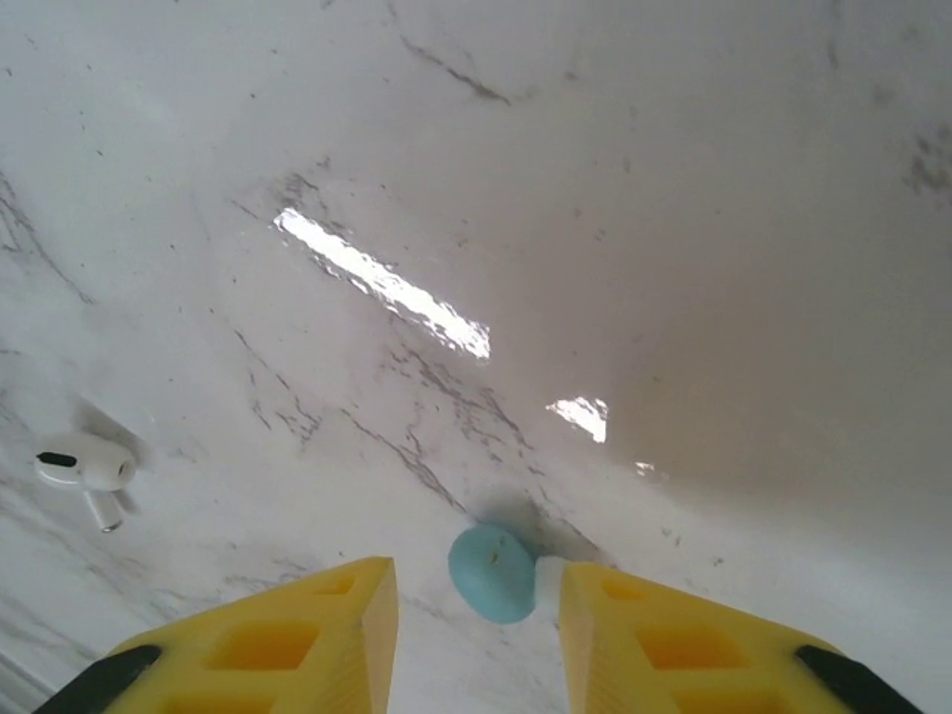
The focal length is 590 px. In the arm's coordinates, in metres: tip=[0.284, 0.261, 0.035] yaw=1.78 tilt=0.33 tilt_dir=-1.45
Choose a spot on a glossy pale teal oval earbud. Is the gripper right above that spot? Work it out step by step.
Glossy pale teal oval earbud: at (491, 565)
Spot straight below the gripper: (522, 486)
Gap right in the image ≈ -0.003 m
Gap up in the image ≈ -0.014 m
Image right, in the arm's axes = (cos(yaw), sin(yaw)) = (cos(1.78), sin(1.78)) = (-0.208, 0.978)
Image up, in the arm's axes = (-sin(yaw), cos(yaw)) = (-0.978, -0.208)
Move = gap right × image right + gap up × image up = -0.003 × (-0.208, 0.978) + (-0.014) × (-0.978, -0.208) = (0.014, 0.000) m
Target = tip + move = (0.284, 0.261) + (0.014, 0.000) = (0.298, 0.261) m
Distance to move = √(0.014² + 0.000²) = 0.014 m
Lined up (within 0.02 m)? 0.014 < 0.02, so yes
